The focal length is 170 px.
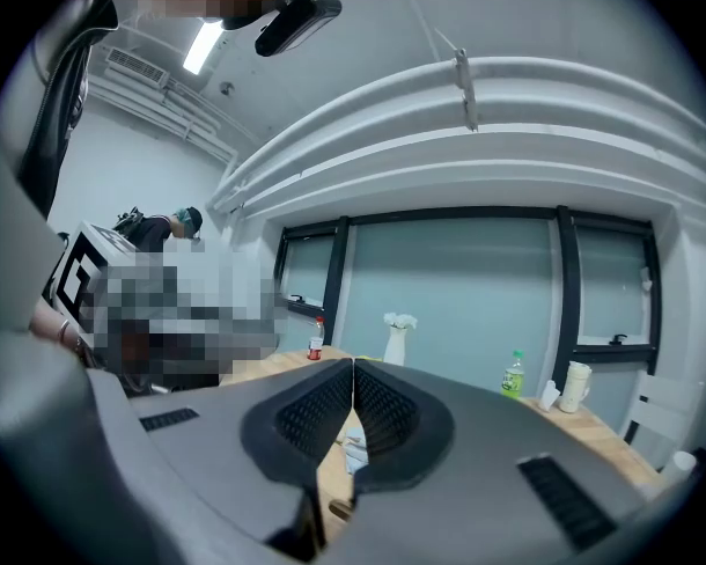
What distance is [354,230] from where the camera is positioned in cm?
157.4

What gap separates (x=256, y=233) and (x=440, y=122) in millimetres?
2097

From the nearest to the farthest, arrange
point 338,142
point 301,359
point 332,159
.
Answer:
point 301,359
point 338,142
point 332,159

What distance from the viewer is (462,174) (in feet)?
2.612

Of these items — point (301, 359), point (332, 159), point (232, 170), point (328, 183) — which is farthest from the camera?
point (232, 170)

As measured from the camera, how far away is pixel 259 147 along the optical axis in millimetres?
2135

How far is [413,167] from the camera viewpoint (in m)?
0.979

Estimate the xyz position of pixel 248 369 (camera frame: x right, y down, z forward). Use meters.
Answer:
(-0.401, 0.340, 0.578)

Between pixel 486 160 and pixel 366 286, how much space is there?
4.041 feet

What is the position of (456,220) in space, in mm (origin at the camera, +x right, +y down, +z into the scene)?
(754, -444, 1103)

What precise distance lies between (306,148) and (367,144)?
456 mm

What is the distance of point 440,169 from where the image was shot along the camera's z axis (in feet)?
2.858

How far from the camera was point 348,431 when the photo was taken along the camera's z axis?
14.89 inches

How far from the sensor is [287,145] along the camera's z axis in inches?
37.30

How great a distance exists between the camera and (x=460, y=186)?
845 mm

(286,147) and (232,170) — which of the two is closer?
(286,147)

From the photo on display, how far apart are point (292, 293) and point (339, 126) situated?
65.47 inches

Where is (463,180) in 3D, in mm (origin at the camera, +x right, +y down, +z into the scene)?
(628, -575, 789)

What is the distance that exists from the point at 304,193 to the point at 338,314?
3.932 feet

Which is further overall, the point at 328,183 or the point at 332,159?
the point at 328,183

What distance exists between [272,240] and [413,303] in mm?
1739

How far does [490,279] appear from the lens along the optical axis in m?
0.947
